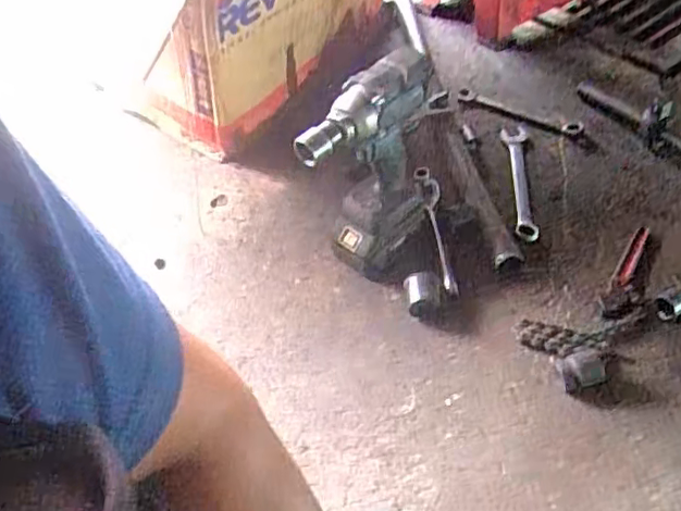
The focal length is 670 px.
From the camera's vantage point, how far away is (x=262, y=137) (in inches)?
39.95

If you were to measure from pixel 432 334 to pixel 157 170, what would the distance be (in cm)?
55.3

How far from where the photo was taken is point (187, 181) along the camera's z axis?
40.14 inches

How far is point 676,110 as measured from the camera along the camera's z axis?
984mm

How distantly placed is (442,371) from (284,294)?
0.225m

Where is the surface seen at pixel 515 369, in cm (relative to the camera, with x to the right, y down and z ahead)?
(19.6, 12.7, 75.5)

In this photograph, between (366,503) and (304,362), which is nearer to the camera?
(366,503)

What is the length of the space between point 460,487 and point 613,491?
147 mm

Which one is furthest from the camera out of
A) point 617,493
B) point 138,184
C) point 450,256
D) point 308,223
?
point 138,184

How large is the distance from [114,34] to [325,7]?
1.076ft

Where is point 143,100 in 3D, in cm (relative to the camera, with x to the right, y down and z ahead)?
(-30.3, -23.8, 103.4)

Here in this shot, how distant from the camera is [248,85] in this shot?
1089mm

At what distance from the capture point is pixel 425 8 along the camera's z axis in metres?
1.414

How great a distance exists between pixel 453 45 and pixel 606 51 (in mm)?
285

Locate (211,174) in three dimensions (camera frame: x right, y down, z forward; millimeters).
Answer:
(-197, -124, 1028)

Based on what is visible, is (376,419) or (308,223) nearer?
(376,419)

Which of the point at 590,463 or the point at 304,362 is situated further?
the point at 304,362

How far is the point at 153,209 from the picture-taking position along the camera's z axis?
1014mm

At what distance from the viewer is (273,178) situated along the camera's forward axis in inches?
40.14

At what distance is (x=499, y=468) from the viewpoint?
685 mm

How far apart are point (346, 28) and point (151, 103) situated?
1.441 feet

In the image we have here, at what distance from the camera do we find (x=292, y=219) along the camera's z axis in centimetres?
97.4

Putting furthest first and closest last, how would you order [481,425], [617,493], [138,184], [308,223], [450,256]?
[138,184] → [308,223] → [450,256] → [481,425] → [617,493]
